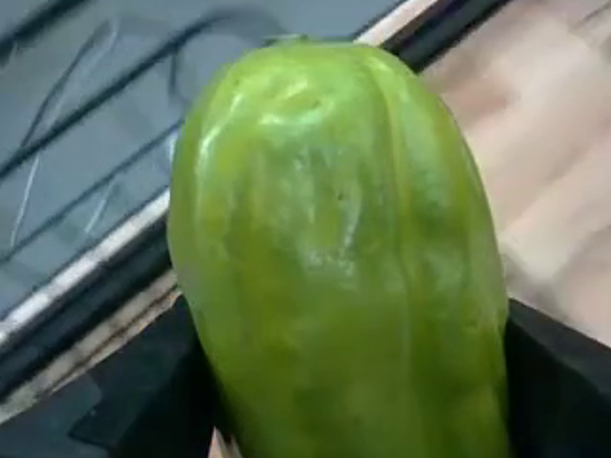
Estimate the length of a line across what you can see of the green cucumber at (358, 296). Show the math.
True size ~ 4.6 cm
Edge pixels: (189, 309), (505, 286)
Apparent size = sqrt((505 - 189)**2 + (309 - 286)**2) = 317 px
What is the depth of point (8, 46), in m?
1.514
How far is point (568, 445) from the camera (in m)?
0.077
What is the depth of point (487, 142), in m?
0.329
